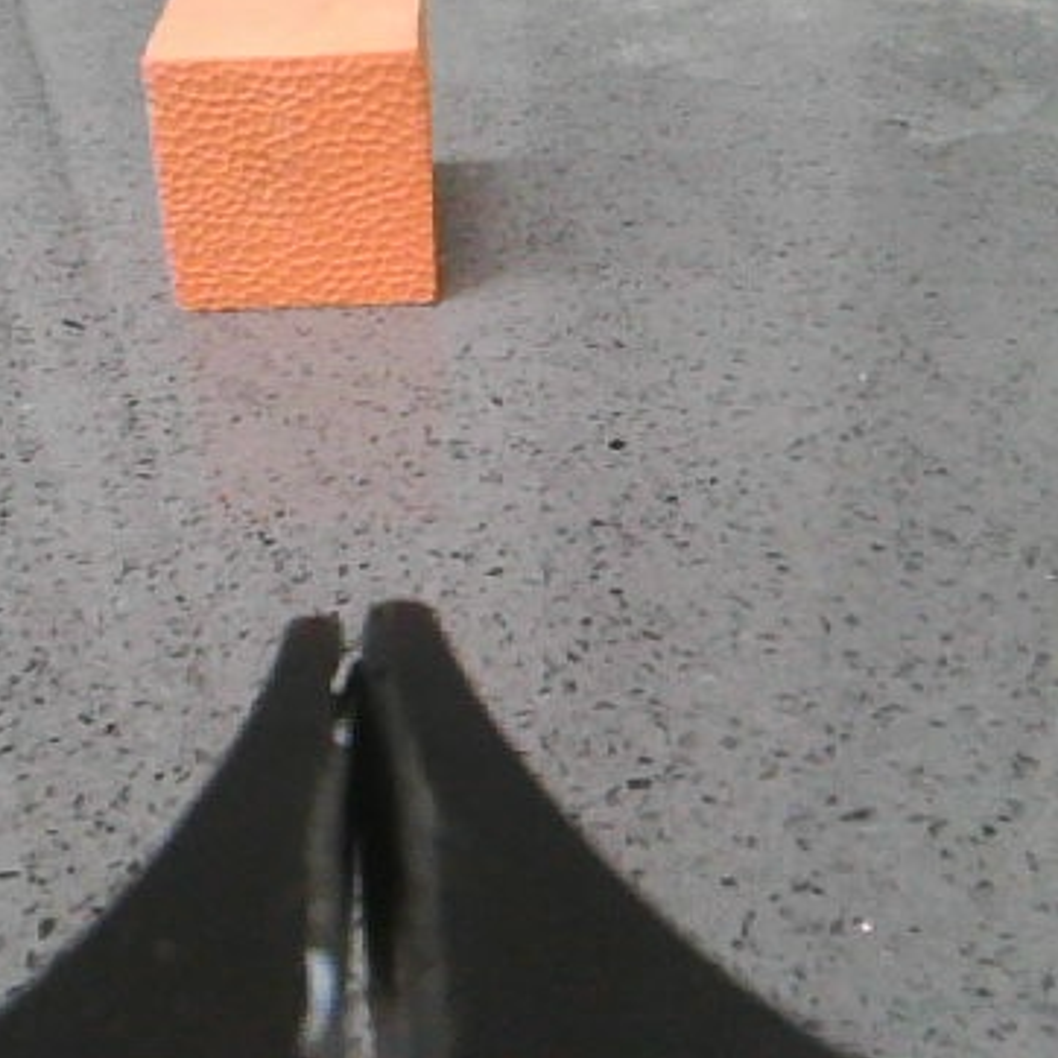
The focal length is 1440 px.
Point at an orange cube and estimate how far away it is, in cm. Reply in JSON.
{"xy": [293, 135], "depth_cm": 30.1}
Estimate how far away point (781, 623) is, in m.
0.224
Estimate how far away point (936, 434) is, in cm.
26.6
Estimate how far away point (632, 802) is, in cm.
19.5
